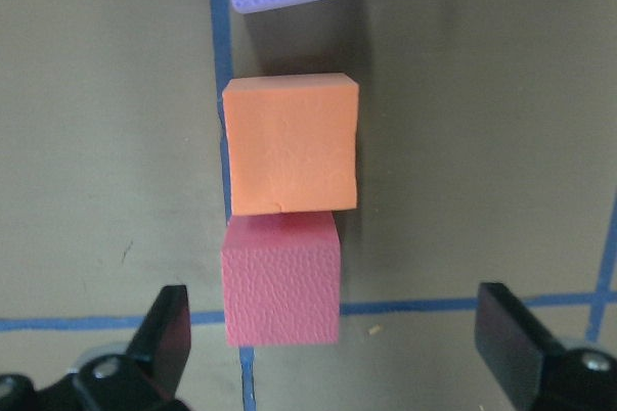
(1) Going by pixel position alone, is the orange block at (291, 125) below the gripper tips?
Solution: No.
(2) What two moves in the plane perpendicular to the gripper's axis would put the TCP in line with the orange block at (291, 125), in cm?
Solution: To center the orange block at (291, 125) on the tool axis, the gripper moves 1.6 cm to the left and 4.8 cm up.
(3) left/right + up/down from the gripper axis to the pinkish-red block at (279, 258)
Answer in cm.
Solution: The gripper should go 2.2 cm to the left and 2.0 cm down.
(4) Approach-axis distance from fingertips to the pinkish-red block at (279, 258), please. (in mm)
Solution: 80 mm forward.
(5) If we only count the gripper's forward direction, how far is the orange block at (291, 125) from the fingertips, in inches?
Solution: 2.8 in.
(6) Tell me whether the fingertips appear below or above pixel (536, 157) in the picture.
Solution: The fingertips appear below pixel (536, 157) in the picture.
